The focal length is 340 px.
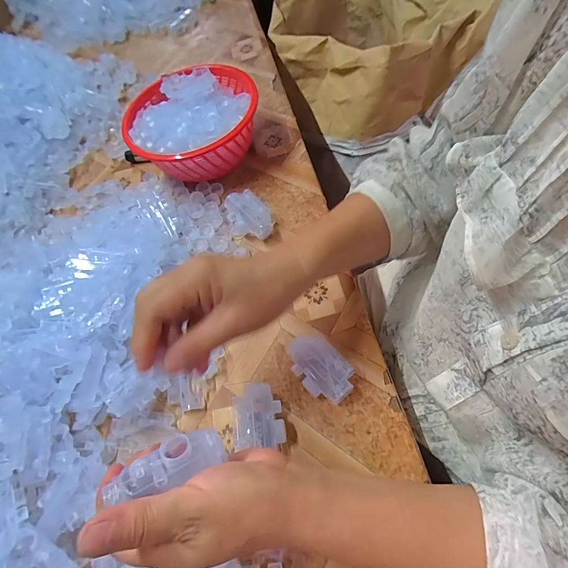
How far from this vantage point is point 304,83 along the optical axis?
718mm

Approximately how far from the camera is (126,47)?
692 mm

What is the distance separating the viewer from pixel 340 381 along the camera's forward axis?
31.6cm

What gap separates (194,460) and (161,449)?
22 mm

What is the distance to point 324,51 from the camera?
0.682 m

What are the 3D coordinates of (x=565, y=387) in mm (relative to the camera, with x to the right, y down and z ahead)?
(144, 53, 176)

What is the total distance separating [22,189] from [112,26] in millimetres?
461

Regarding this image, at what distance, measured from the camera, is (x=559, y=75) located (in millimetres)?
175

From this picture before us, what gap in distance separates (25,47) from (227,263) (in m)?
0.747

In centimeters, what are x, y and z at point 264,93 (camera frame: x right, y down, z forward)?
(-3.2, -31.3, 56.7)

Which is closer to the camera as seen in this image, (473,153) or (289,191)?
(473,153)

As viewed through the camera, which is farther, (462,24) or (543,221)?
(462,24)

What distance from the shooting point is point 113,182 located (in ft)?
1.692

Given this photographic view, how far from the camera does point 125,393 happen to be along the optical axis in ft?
1.062

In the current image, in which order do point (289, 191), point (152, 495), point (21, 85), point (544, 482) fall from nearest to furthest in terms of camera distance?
point (152, 495)
point (544, 482)
point (289, 191)
point (21, 85)

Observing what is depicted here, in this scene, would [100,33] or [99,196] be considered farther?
[100,33]

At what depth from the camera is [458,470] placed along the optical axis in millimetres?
321

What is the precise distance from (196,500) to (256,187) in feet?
1.253

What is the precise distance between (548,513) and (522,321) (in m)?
0.121

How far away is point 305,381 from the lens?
12.95 inches

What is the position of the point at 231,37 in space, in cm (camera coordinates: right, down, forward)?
(-10.1, -46.9, 65.6)

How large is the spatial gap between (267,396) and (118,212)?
1.079 ft

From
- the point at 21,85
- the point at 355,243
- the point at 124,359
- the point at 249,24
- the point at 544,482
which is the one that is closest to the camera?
the point at 544,482
